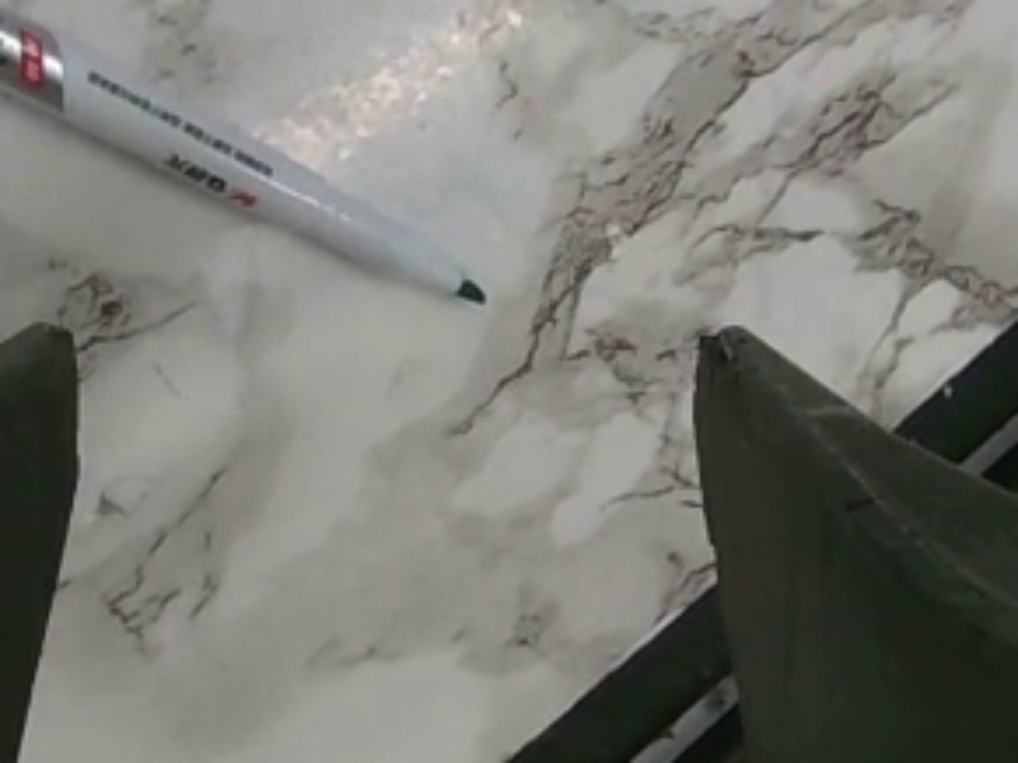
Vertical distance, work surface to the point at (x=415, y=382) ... 0.0 cm
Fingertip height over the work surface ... 7.0 cm
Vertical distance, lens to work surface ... 20.3 cm
